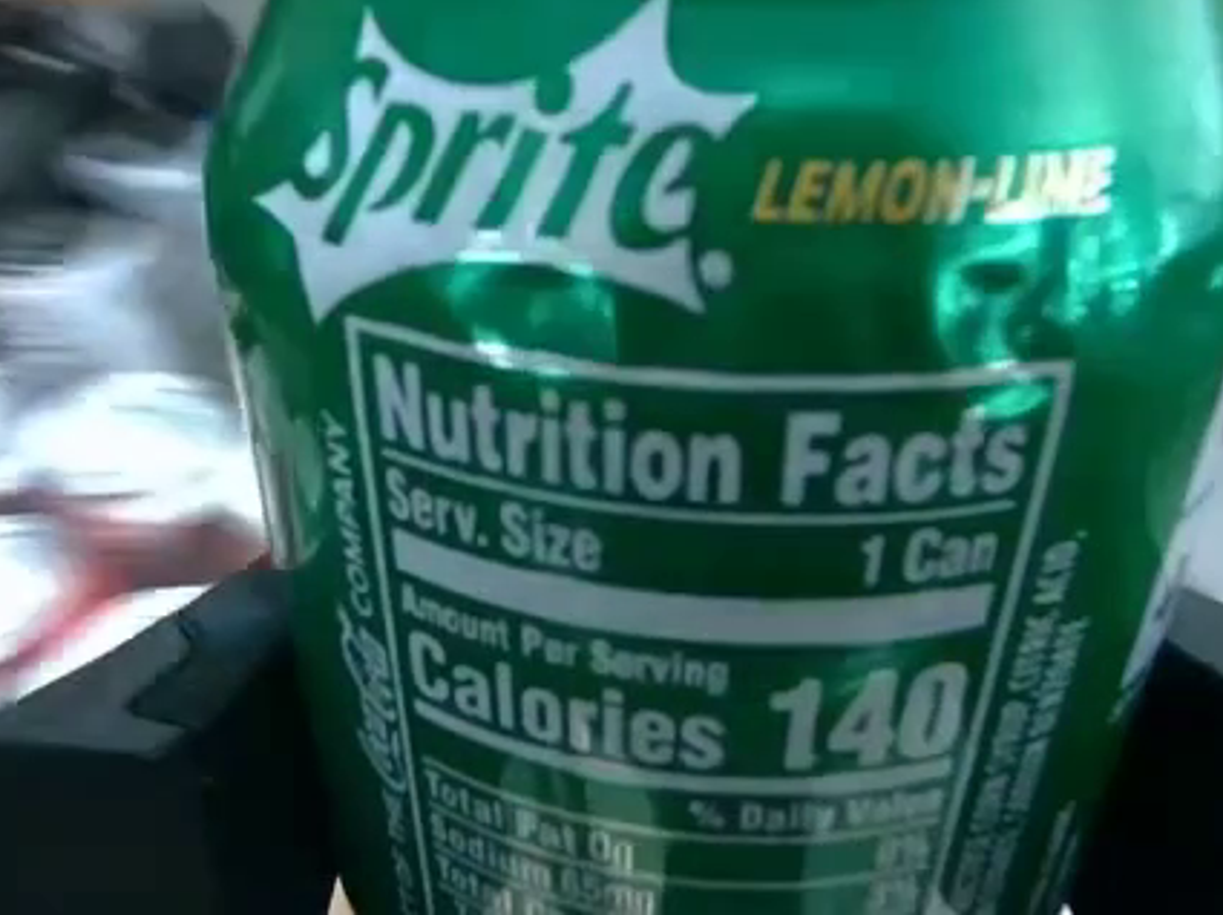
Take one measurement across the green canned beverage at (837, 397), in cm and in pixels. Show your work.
Real size: about 6.0 cm
Edges: (246, 397), (1218, 397)
Apparent size = 1218 - 246 = 972 px
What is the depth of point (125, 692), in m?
0.06
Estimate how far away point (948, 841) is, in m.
0.06
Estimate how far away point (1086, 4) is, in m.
0.05
